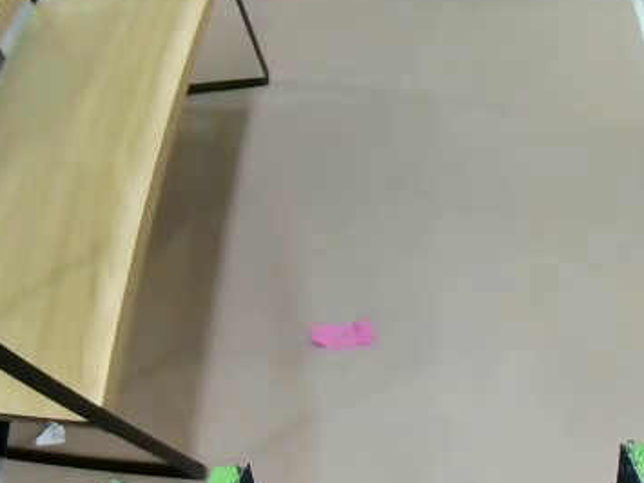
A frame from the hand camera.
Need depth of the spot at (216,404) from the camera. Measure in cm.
I'd say 51.4 cm.
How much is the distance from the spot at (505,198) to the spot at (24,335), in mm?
Close to 396 mm.
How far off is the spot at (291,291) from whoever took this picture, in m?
Roughly 0.551 m.
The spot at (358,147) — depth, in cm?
61.2 cm from the camera.
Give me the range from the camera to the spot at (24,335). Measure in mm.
Roughly 389 mm from the viewpoint.
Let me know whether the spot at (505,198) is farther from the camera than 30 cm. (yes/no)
yes
